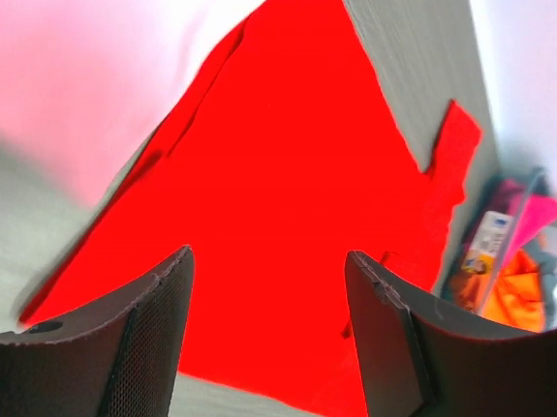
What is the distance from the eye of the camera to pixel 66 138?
22.1 cm

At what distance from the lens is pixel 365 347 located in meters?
0.119

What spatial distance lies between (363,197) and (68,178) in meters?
0.319

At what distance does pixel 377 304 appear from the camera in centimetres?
10.4

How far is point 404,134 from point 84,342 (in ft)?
1.589

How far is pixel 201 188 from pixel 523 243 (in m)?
0.760

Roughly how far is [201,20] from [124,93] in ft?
0.246

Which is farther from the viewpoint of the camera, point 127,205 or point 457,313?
point 127,205

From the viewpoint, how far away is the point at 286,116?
1.101 feet

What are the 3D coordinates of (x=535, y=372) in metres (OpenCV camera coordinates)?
(0.032, 0.021, 0.047)

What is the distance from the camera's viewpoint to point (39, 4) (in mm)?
196

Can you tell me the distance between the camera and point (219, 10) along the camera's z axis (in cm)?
26.5

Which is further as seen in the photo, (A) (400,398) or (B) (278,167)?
(B) (278,167)

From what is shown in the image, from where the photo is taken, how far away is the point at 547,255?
31.79 inches

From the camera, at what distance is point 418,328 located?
7.6 cm

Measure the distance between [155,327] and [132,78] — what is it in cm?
18.8

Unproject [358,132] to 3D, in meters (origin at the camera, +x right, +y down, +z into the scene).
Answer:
(0.088, -0.084, 0.415)

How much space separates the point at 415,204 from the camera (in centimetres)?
55.1

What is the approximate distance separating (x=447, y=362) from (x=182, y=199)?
246mm

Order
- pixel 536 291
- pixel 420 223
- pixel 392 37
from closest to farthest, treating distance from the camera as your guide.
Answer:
pixel 392 37, pixel 420 223, pixel 536 291

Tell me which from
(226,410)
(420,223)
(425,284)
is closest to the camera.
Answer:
(226,410)

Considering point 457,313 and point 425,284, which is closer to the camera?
point 457,313

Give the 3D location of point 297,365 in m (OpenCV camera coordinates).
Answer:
(0.023, 0.185, 0.446)
